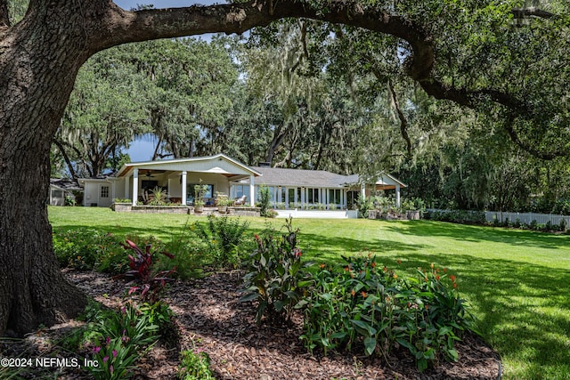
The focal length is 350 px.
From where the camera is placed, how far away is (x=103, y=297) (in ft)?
11.6

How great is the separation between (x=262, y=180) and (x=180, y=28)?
23300 mm

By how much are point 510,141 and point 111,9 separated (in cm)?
746

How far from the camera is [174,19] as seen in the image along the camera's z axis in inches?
127

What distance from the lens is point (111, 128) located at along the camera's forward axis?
79.5ft

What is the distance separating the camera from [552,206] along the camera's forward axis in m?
22.5

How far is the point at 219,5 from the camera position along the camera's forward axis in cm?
353

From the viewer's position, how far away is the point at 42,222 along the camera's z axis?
287 centimetres

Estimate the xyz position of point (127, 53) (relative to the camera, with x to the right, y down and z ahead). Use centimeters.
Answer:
(-1176, -1020, 2634)

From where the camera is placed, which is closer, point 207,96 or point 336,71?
point 336,71

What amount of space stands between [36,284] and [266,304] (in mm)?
1823

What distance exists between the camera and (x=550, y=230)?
21.0 metres

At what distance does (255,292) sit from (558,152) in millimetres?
6347

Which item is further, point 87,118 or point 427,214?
point 427,214

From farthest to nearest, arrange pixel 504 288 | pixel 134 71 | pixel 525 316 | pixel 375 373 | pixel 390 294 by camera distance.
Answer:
pixel 134 71 → pixel 504 288 → pixel 525 316 → pixel 390 294 → pixel 375 373

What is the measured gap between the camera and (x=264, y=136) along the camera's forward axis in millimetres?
33219

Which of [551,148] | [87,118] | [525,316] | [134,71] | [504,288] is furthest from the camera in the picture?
[134,71]

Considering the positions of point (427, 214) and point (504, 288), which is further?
point (427, 214)

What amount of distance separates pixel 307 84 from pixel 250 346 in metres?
10.5

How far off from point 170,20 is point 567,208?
84.0 ft

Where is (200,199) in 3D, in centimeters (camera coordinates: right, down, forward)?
(-514, 60, 2152)

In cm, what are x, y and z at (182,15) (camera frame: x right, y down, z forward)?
(-96, -162, 327)

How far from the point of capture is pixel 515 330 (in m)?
3.64
